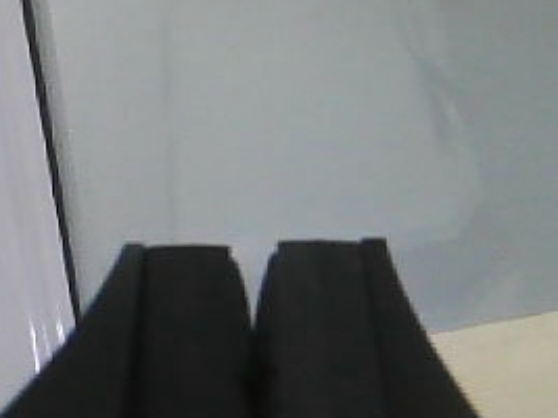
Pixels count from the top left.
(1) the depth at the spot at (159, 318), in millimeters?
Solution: The depth is 103 millimeters.
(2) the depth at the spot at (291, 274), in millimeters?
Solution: The depth is 105 millimeters.
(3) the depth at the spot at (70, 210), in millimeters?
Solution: The depth is 562 millimeters.
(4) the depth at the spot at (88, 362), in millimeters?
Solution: The depth is 94 millimeters.
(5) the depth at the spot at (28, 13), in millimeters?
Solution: The depth is 488 millimeters.
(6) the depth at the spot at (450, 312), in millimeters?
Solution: The depth is 688 millimeters.
